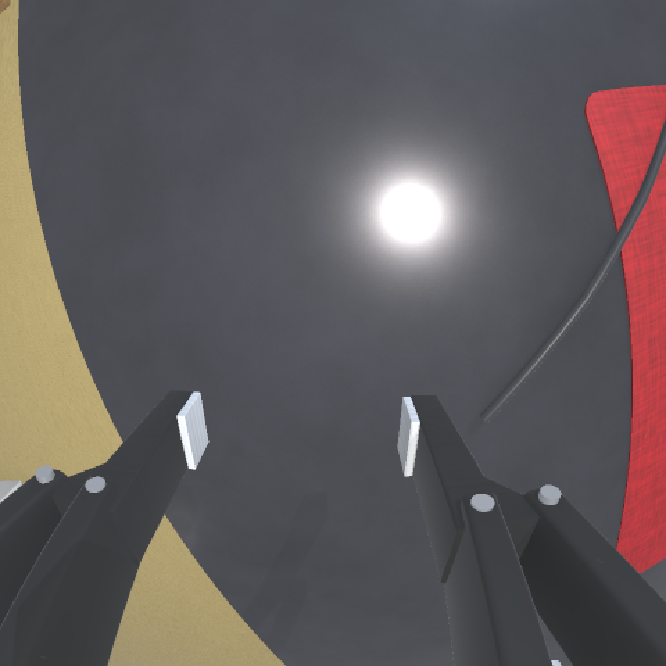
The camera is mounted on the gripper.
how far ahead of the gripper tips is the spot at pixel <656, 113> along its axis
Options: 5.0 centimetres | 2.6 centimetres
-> 5.0 centimetres
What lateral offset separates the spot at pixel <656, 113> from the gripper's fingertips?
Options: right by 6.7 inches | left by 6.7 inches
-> right by 6.7 inches
